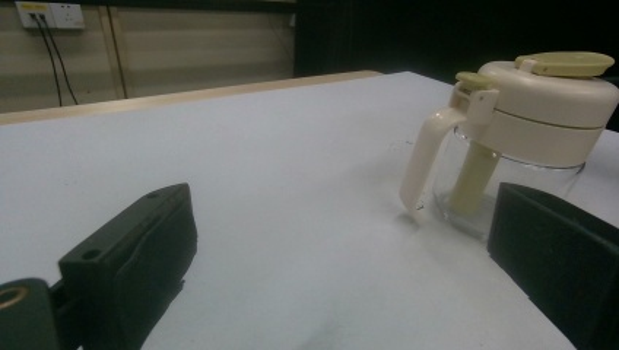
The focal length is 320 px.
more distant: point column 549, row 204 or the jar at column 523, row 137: The jar at column 523, row 137
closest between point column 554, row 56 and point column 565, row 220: Point column 565, row 220
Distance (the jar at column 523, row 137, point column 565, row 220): 147 mm
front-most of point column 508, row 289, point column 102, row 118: Point column 508, row 289
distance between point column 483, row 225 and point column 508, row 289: 44 mm
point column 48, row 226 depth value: 202 mm
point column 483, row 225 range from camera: 225 mm
